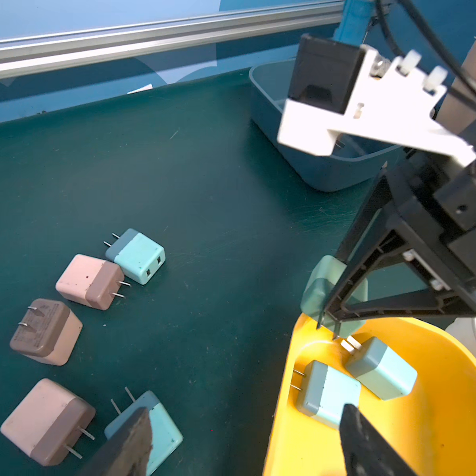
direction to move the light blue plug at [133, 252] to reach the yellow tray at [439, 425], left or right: right
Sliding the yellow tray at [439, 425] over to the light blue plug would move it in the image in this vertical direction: up.
